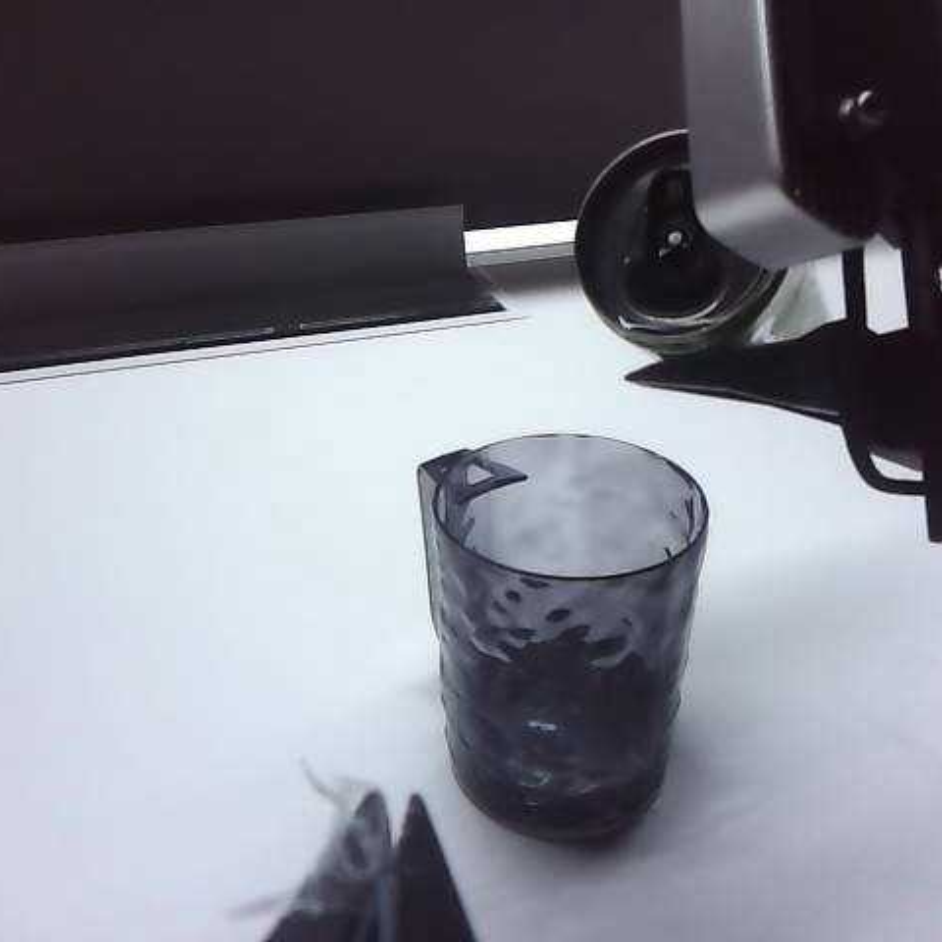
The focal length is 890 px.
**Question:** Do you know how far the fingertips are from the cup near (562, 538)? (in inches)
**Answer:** 8.1 inches.

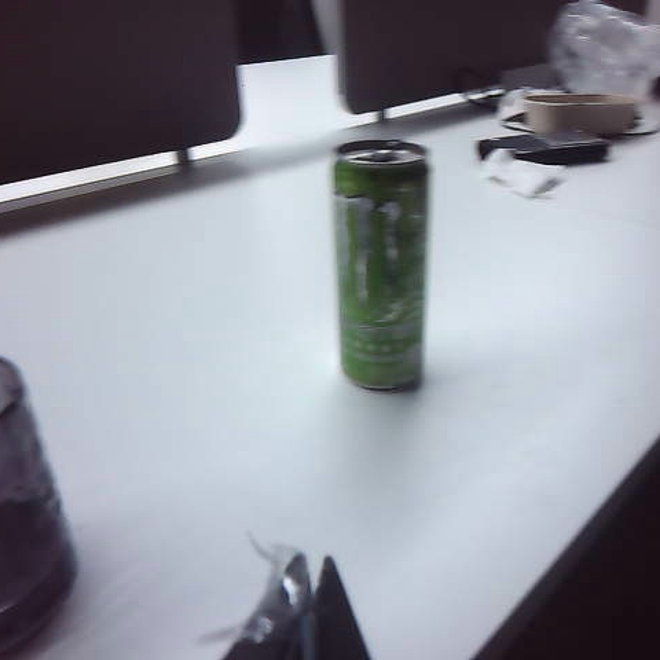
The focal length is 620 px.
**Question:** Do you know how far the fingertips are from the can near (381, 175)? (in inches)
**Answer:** 10.4 inches.

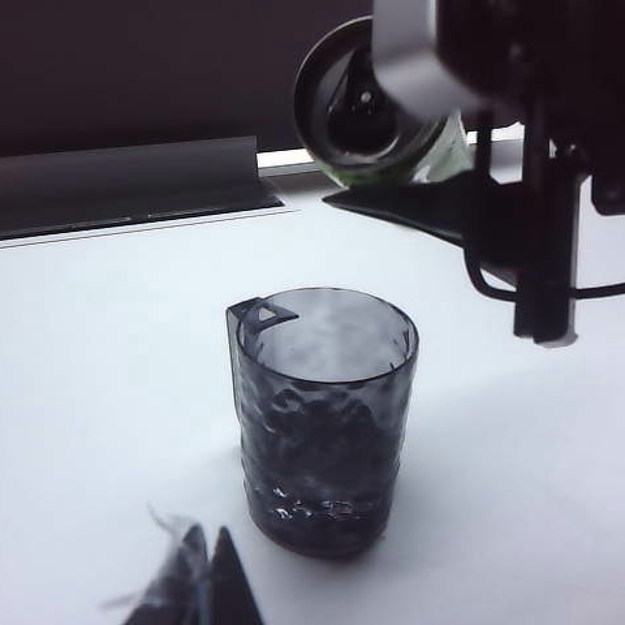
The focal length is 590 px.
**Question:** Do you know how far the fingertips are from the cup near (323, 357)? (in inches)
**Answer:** 8.1 inches.

